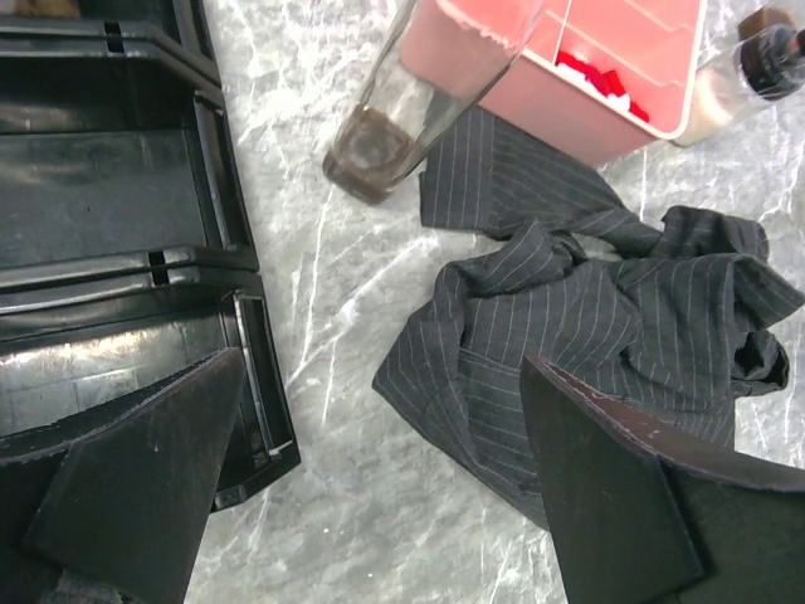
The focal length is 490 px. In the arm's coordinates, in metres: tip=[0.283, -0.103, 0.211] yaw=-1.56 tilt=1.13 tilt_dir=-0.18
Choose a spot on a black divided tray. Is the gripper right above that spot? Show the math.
Black divided tray: at (88, 342)
Spot straight below the gripper: (285, 387)
Offset right in the image: about -0.118 m
Offset up in the image: about 0.022 m
Image right, in the arm's axes = (cos(yaw), sin(yaw)) = (cos(-1.56), sin(-1.56)) = (0.011, -1.000)
Image up, in the arm's axes = (-sin(yaw), cos(yaw)) = (1.000, 0.011)
Move = offset right * image right + offset up * image up = -0.118 * (0.011, -1.000) + 0.022 * (1.000, 0.011) = (0.021, 0.118) m
Goal = tip + move = (0.283, -0.103) + (0.021, 0.118) = (0.304, 0.015) m
Length of the move = sqrt(0.021^2 + 0.118^2) = 0.120 m
Lined up (within 0.02 m)? 0.120 >= 0.02, so no
